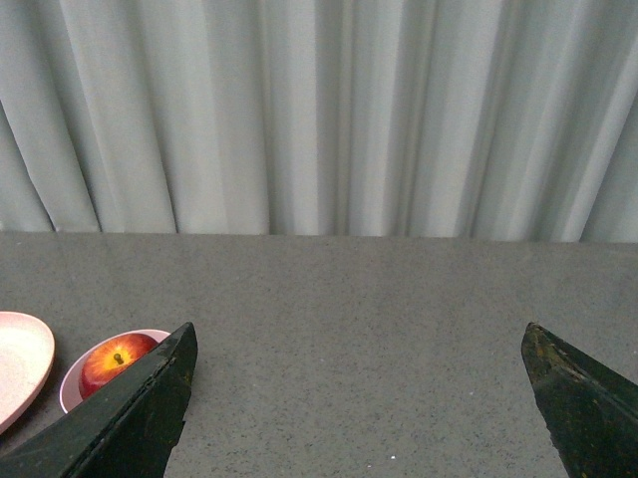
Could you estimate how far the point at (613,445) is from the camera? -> Its depth is about 7.2cm.
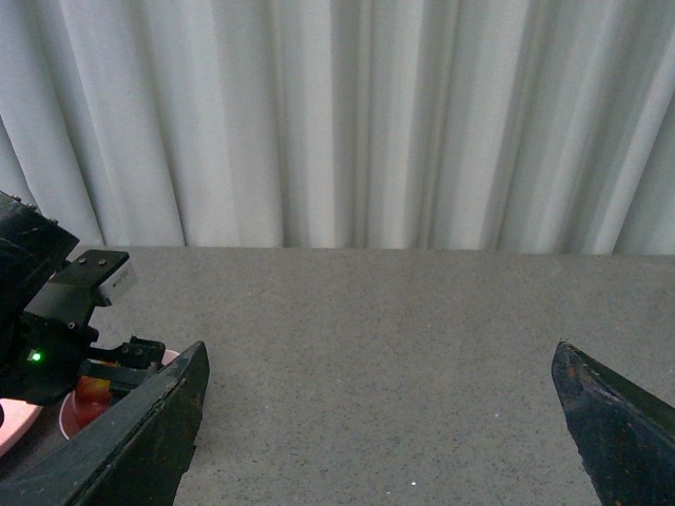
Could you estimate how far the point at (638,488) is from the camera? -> Its depth is about 7.5cm.
